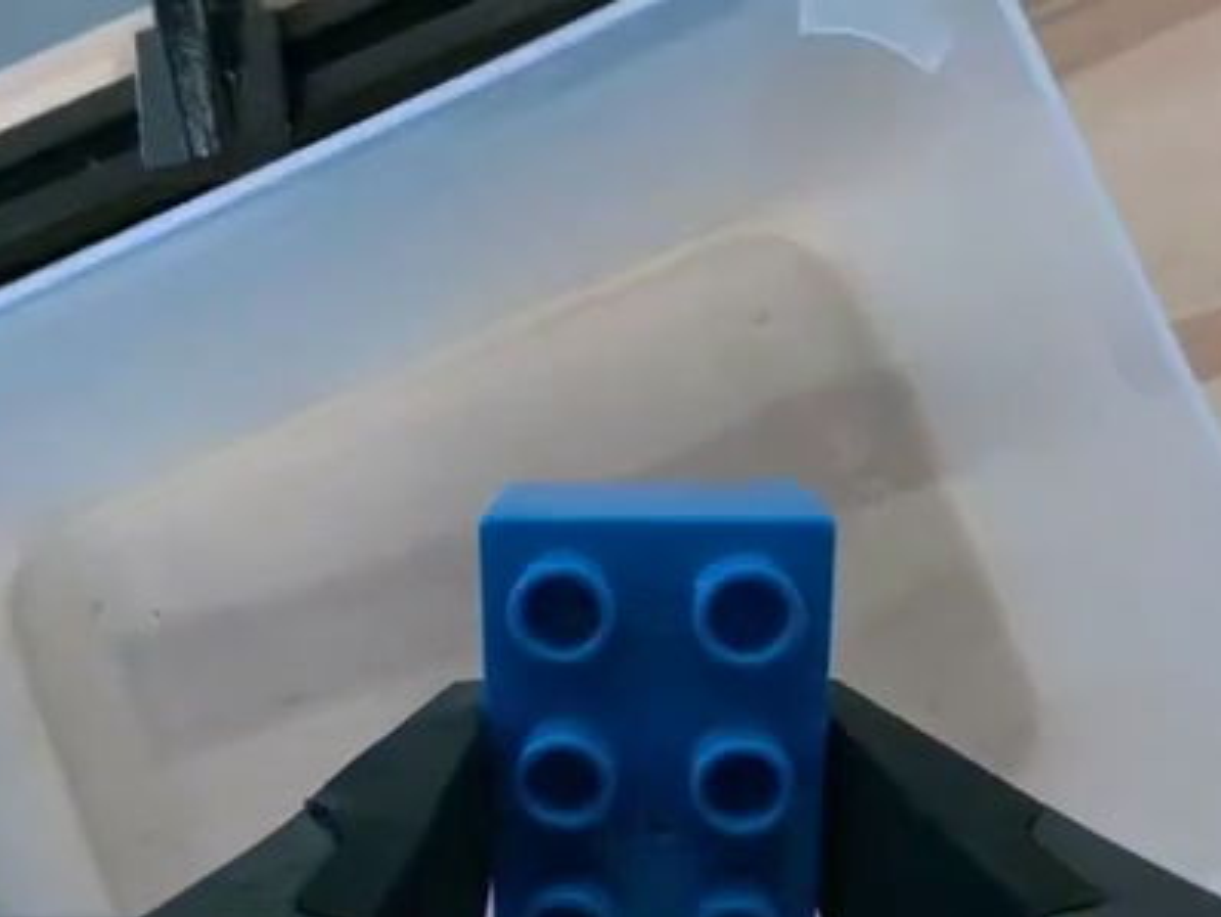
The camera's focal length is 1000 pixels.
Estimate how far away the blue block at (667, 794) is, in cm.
9.0
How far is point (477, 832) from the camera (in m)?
0.087
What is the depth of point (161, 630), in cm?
18.6
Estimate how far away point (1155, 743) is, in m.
0.167
